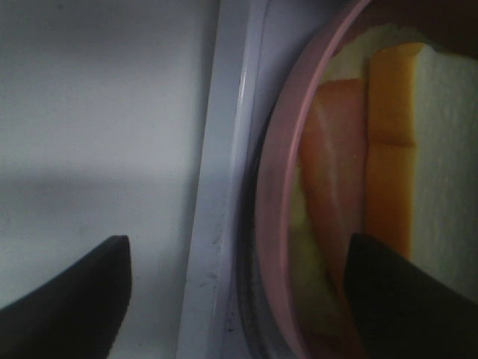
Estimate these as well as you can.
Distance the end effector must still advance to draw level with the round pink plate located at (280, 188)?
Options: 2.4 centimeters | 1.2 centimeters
2.4 centimeters
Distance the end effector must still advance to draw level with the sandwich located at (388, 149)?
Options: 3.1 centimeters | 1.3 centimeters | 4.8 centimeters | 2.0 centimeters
4.8 centimeters
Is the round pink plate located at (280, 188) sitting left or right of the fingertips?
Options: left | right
right
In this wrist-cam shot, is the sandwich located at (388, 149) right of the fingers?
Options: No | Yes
Yes
